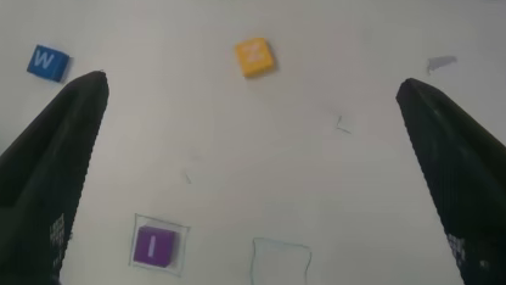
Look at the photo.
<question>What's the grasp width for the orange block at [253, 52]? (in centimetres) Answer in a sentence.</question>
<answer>The orange block at [253, 52] is approximately 2.9 centimeters in width.</answer>
